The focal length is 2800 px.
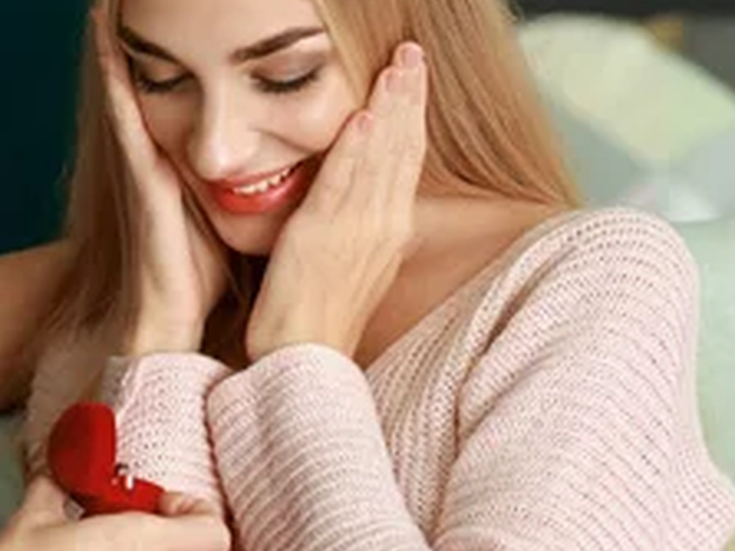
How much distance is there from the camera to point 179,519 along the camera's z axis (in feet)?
5.18

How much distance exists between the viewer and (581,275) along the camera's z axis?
1.69 metres

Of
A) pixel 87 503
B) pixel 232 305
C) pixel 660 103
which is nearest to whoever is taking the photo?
pixel 87 503

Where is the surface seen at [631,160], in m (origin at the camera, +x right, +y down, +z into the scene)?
(0.32, -0.14, 3.46)

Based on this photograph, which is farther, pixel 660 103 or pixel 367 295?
pixel 660 103

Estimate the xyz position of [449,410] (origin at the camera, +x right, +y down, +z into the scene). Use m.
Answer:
(0.05, 0.08, 1.70)

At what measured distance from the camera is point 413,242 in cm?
184

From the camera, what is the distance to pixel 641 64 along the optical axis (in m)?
3.55

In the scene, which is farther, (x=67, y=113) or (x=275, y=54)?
(x=67, y=113)

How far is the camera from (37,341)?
1.93 meters

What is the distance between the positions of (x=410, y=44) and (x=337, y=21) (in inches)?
2.0

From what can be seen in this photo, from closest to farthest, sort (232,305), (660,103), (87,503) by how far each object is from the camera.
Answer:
(87,503) → (232,305) → (660,103)

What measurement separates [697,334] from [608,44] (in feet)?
5.51

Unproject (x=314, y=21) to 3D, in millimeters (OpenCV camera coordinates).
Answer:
(-33, -156, 1732)

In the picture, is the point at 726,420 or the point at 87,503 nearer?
the point at 87,503

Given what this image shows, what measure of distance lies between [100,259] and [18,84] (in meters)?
1.75

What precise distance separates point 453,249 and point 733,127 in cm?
189

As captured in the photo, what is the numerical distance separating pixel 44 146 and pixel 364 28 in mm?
1949

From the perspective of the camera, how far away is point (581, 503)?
1604mm

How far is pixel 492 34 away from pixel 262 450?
1.12 ft

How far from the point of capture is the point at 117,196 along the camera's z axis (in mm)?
1886

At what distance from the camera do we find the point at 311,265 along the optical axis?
5.71 feet

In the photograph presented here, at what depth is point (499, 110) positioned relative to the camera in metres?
1.87
